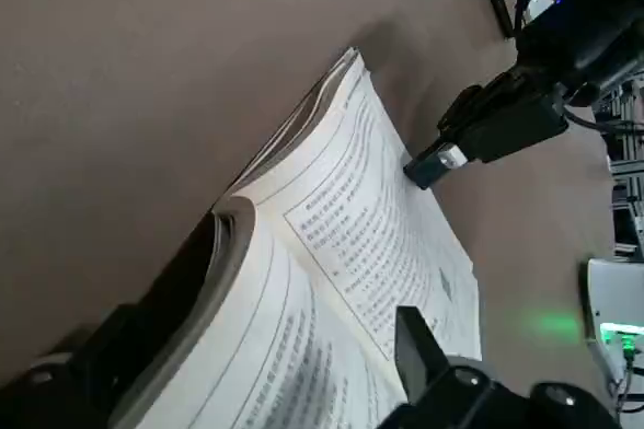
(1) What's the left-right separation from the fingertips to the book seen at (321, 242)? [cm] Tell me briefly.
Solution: Something like 2.1cm to the right.
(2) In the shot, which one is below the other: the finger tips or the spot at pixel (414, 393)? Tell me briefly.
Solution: The spot at pixel (414, 393) appears below the finger tips in the shot.
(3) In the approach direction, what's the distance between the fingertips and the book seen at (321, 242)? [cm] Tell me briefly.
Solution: 6.5cm.
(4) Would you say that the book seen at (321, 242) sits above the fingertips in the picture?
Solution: Yes.
